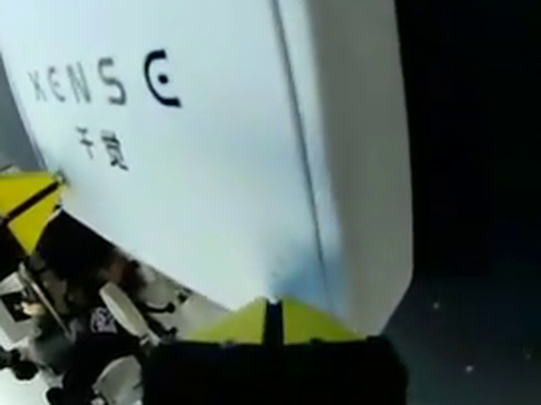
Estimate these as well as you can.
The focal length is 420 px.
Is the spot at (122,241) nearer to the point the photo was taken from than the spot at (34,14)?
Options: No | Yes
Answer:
No
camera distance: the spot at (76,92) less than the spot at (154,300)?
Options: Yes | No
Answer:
Yes
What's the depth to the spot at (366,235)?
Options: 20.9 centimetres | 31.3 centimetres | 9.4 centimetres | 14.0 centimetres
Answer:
9.4 centimetres
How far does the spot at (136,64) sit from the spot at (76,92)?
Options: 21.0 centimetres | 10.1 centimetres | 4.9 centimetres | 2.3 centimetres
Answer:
4.9 centimetres
